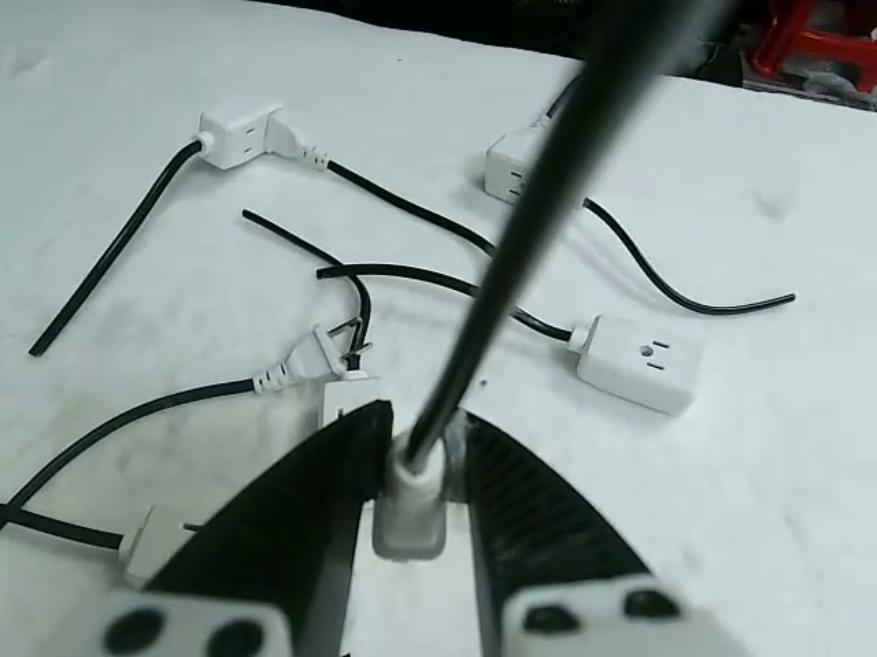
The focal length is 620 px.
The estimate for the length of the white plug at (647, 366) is 0.05 m.
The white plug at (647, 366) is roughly 0.03 m across.
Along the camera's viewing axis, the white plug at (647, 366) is 0.26 m out.
